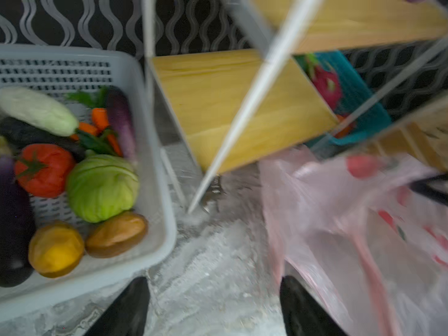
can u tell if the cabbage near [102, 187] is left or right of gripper Left
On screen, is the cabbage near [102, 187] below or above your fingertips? Above
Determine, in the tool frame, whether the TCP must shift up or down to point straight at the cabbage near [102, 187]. Down
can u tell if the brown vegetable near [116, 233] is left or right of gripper Left
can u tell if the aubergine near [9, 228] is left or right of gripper Left
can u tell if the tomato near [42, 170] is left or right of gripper Left
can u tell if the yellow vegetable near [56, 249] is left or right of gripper Left
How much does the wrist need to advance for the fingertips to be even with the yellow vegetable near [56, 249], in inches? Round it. 5in
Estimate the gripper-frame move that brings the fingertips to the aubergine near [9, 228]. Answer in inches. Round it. 11in left, then 4in down, then 6in forward
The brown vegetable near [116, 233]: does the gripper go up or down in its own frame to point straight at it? Down
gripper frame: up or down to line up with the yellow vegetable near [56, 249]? Down
